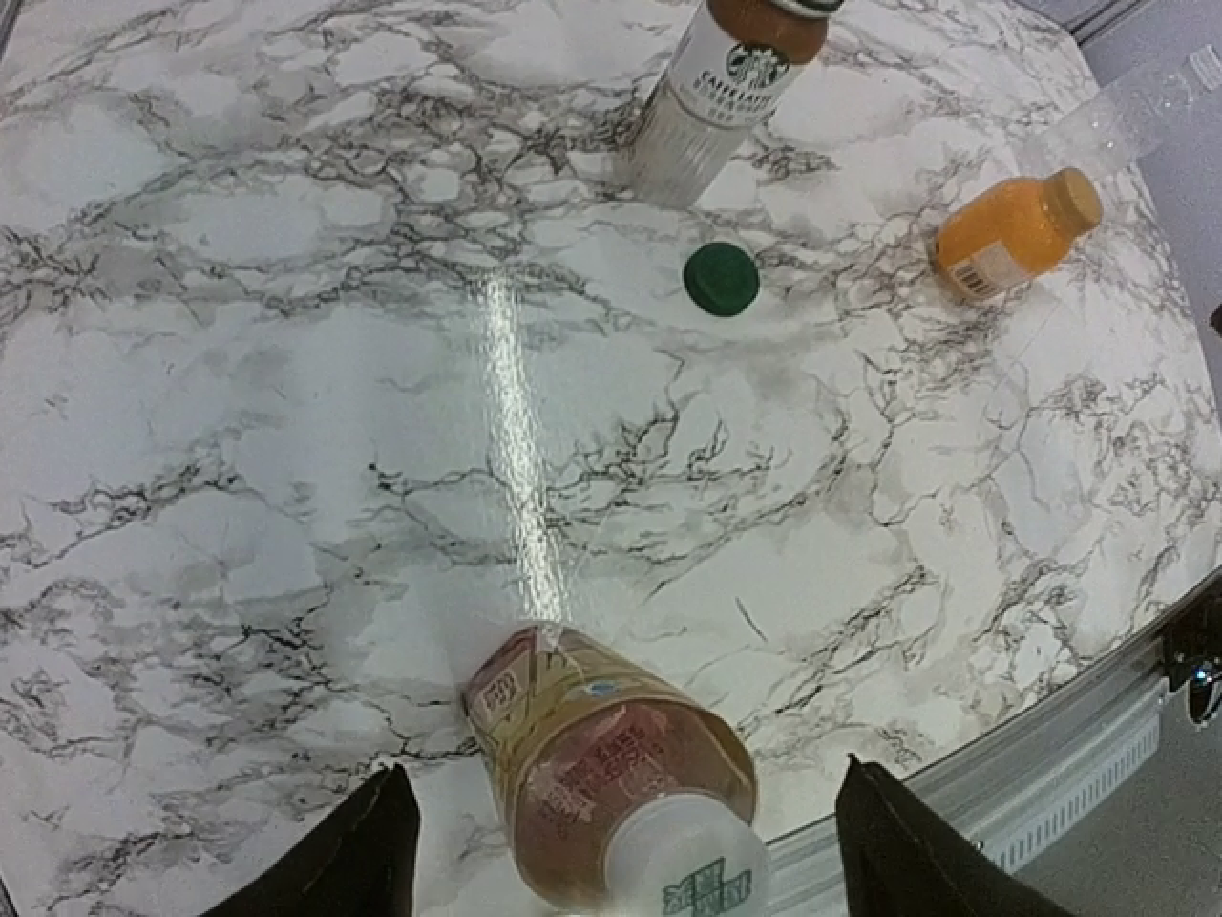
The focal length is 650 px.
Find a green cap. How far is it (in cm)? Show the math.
Position in the image: (718, 276)
Edge pixels: (695, 253), (747, 304)
Apparent span = sqrt((747 - 695)^2 + (304 - 253)^2) = 73 px
Real span ≈ 3.8 cm
Depth = focal length * real span / apparent span = 650 * 3.8 / 73 = 33.8 cm
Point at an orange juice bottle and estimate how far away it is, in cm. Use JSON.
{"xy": [1020, 228], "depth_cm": 31.7}
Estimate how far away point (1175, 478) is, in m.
0.473
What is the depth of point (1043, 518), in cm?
39.1
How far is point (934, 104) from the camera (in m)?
0.431
